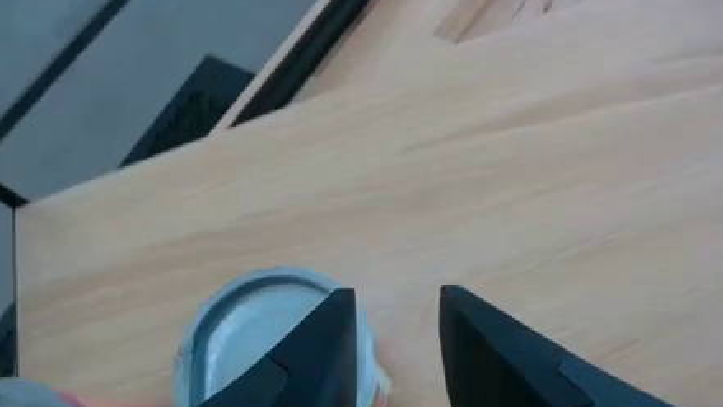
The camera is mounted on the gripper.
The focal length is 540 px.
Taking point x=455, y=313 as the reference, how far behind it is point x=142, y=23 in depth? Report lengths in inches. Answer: 71.6 inches
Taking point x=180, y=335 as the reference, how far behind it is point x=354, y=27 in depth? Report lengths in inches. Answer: 10.0 inches
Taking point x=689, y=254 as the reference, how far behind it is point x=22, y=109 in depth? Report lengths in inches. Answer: 62.9 inches
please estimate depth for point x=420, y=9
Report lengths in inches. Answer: 19.1 inches
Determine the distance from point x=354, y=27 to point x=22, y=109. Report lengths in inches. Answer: 69.9 inches
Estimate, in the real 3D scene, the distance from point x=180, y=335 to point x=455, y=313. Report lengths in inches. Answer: 7.0 inches
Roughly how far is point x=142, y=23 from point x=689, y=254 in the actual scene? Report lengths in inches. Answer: 80.4 inches
